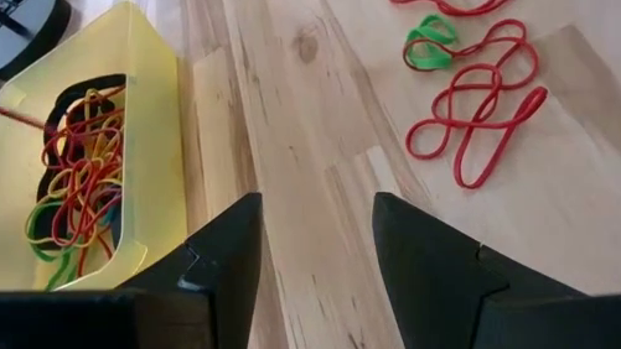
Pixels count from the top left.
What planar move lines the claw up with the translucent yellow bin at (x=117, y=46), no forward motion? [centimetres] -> left: 17.7 and up: 1.3
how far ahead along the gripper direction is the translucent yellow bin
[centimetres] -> 29.7
